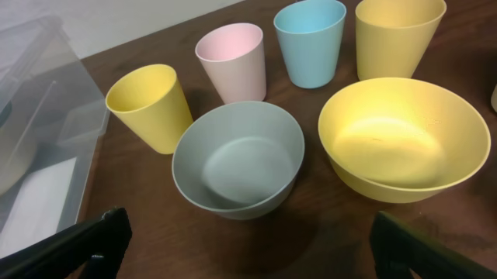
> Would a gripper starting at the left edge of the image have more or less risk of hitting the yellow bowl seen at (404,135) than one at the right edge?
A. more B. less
B
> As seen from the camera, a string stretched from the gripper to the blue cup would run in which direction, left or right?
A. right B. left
A
